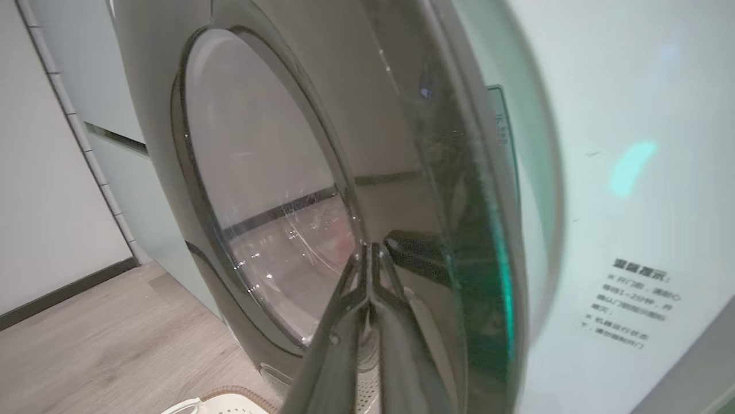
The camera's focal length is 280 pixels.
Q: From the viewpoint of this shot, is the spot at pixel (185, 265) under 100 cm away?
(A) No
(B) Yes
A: (B)
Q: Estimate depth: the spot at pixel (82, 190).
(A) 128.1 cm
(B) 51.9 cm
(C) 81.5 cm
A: (C)
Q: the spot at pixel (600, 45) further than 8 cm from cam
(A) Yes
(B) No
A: (A)
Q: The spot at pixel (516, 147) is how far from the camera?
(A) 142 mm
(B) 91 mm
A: (A)
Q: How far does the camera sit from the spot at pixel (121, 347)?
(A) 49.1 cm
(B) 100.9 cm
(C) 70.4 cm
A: (C)
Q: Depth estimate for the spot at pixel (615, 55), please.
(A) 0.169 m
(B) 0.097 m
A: (B)
